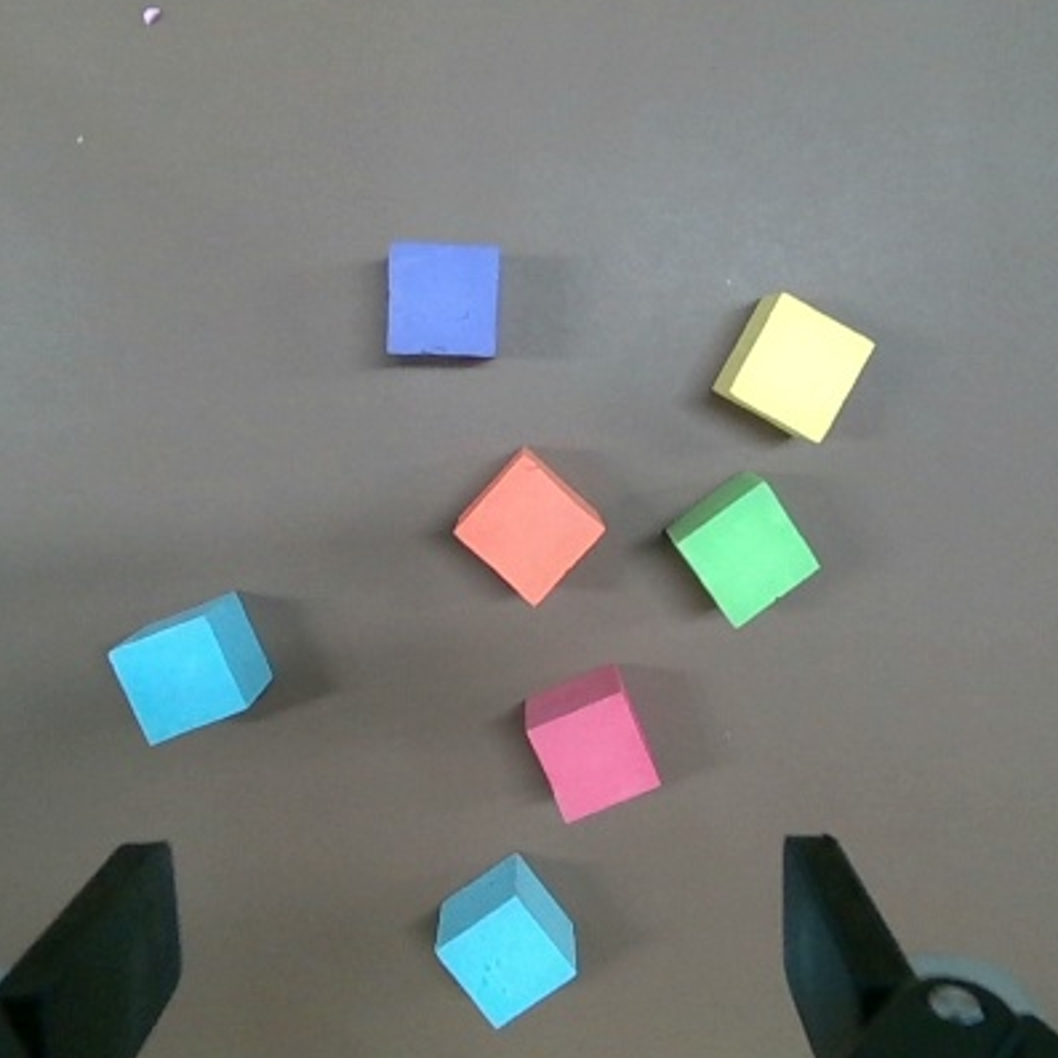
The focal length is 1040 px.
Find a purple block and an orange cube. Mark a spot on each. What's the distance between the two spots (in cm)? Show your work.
Purple block: pixel (441, 283), depth ≈ 55.3 cm
Orange cube: pixel (529, 526), depth ≈ 56.5 cm
Offset in the image plane ≈ 13.8 cm
Depth offset = 56.5 − 55.3 = 1.2 cm
Total distance = √(offset in the image plane² + depth offset²) = √(13.8² + 1.2²) = 13.9 cm
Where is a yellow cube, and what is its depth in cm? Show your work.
Position in the image: (795, 363)
Edges: (742, 337), (845, 394)
Apparent size = √((845 − 742)² + (394 − 337)²) = 118 px
True size ≈ 6.3 cm
Depth = focal length × true size ÷ apparent size = 1040 × 6.3 ÷ 118 = 55.5 cm
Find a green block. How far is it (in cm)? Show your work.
Position in the image: (742, 544)
Edges: (699, 579), (787, 515)
Apparent size = √((787 − 699)² + (579 − 515)²) = 109 px
True size ≈ 5.9 cm
Depth = focal length × true size ÷ apparent size = 1040 × 5.9 ÷ 109 = 56.3 cm
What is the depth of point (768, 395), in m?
0.558
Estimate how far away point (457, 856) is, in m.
0.646
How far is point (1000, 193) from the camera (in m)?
0.603
